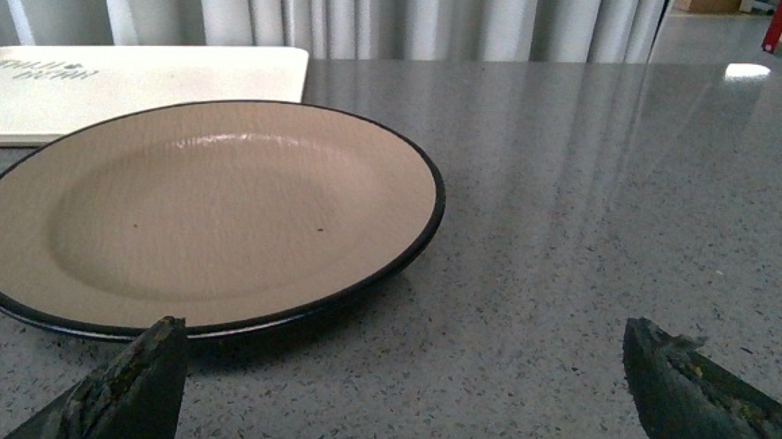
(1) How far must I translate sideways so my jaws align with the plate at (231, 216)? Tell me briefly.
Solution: The lateral offset of the plate at (231, 216) from the gripper fingertips is 7.3 centimeters left.
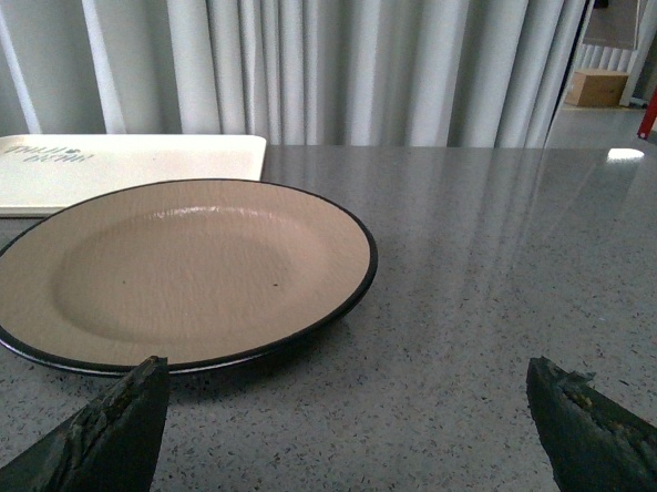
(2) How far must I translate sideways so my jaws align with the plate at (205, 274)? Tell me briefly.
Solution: The lateral offset of the plate at (205, 274) from the gripper fingertips is 7.3 centimeters left.
